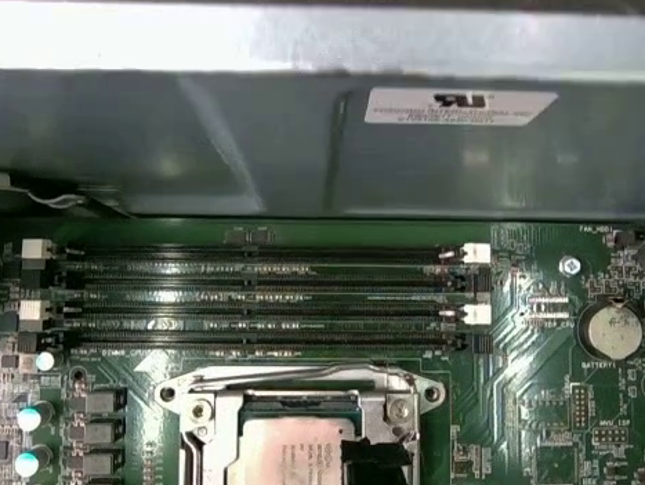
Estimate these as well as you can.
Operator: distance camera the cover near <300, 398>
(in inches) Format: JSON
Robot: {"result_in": 7.6}
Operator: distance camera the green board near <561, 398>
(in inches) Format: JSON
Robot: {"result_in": 7.7}
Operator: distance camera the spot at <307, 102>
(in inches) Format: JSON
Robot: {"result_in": 3.6}
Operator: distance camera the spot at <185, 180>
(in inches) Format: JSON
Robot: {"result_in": 6.3}
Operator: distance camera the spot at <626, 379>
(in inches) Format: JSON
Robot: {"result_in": 7.7}
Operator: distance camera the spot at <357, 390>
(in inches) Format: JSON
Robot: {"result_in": 7.5}
